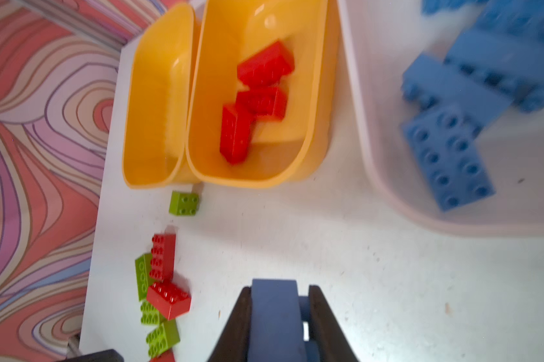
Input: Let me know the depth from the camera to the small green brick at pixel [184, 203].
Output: 31.6 cm.
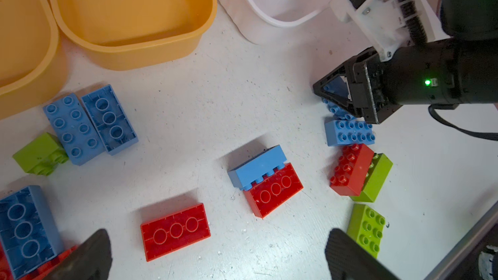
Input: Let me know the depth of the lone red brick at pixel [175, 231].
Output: 22.4 cm.
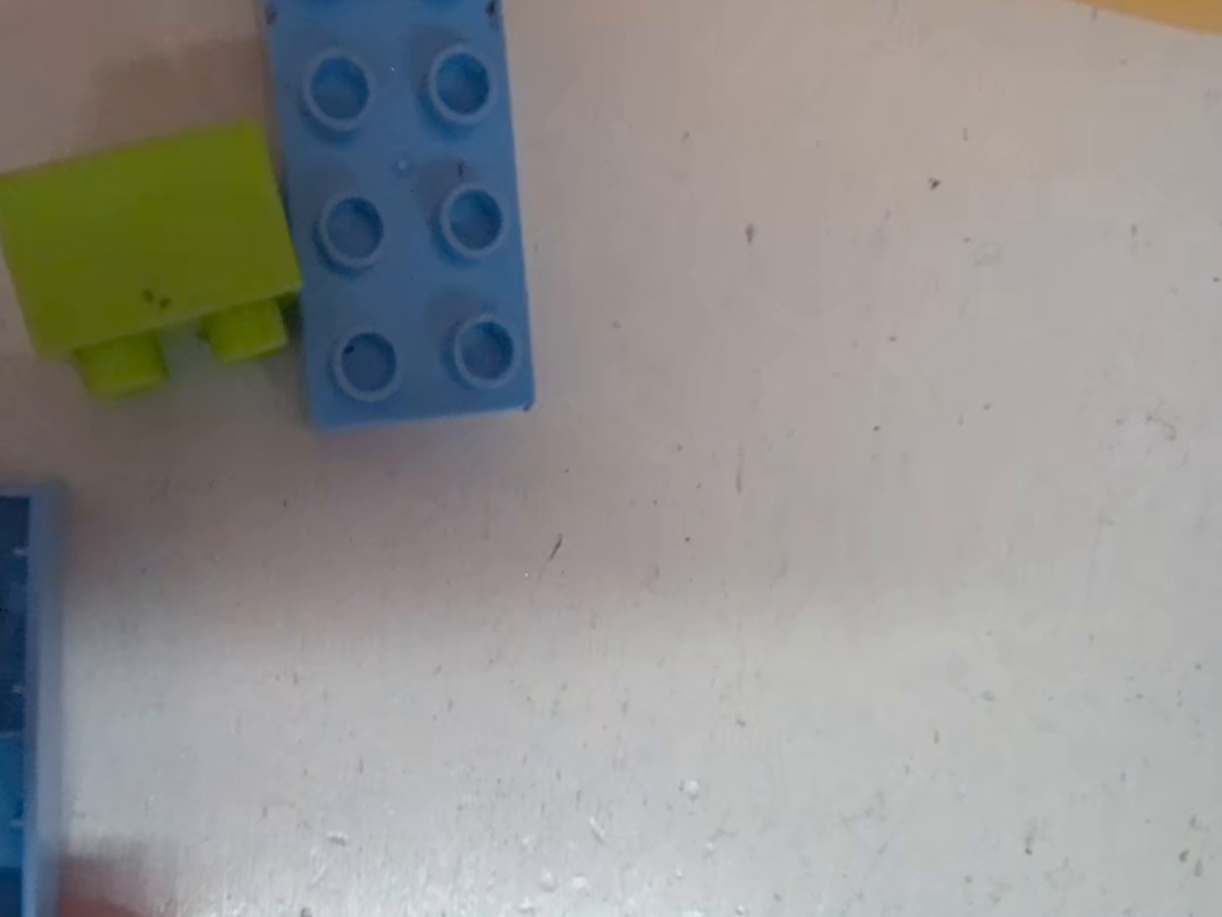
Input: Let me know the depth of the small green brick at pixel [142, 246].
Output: 11.9 cm.
